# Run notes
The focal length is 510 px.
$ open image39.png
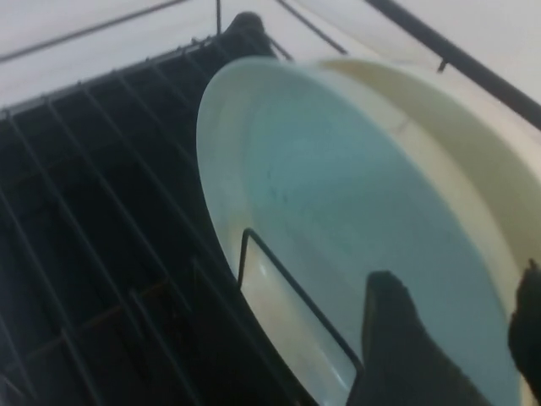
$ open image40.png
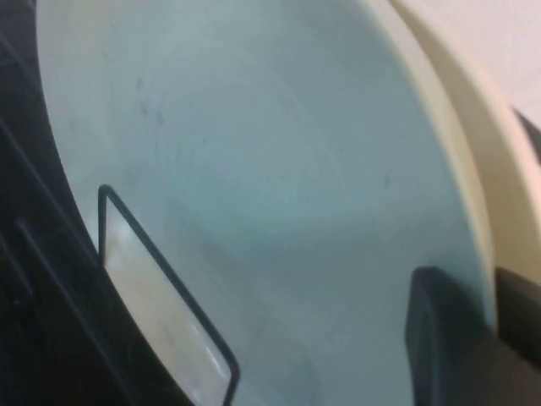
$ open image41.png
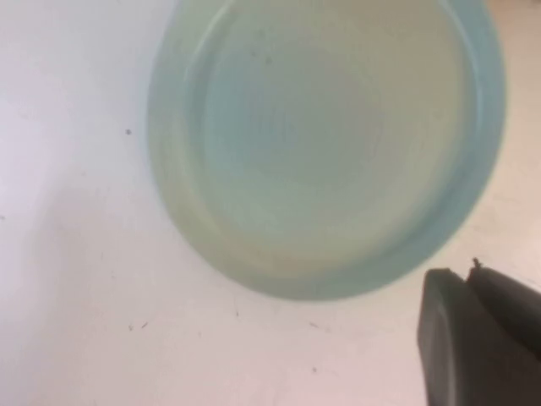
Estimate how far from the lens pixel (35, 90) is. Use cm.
Its depth is about 37.8 centimeters.
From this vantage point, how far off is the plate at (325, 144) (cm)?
Approximately 27.6 centimeters.
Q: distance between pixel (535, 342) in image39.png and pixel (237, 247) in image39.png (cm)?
Around 18.5 centimeters.
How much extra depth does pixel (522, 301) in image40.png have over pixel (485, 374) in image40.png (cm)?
2.2 centimeters farther.
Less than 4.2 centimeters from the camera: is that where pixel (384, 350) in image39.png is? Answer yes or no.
no
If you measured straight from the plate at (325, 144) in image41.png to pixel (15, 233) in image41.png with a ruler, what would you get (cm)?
The distance is about 25.3 centimeters.
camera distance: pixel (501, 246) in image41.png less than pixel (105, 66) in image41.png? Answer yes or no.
yes
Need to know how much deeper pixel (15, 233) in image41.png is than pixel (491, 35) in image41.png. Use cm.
About 14.8 centimeters further away.
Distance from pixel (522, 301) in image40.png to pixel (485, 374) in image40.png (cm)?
Somewhere around 2.8 centimeters.
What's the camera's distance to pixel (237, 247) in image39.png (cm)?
About 28.1 centimeters.
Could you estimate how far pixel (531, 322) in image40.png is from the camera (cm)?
It's 9.1 centimeters away.
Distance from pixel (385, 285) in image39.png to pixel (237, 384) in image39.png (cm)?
I get 20.1 centimeters.
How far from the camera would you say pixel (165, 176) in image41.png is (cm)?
32.6 centimeters from the camera.
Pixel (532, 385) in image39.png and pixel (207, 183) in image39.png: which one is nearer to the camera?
Pixel (532, 385) in image39.png is nearer.
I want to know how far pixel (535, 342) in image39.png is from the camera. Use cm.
I'd say 11.0 centimeters.
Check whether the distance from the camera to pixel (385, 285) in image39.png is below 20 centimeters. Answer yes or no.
yes
